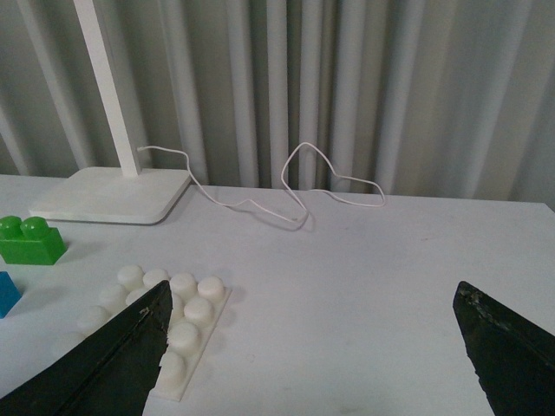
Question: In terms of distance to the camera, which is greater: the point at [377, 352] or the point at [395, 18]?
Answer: point at [395, 18]

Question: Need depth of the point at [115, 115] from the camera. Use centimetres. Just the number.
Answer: 53.9

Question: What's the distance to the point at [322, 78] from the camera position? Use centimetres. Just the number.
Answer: 52.4

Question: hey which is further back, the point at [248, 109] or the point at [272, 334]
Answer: point at [248, 109]

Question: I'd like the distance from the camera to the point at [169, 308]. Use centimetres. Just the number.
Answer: 10.0

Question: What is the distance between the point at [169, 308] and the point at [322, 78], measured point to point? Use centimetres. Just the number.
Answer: 49.3

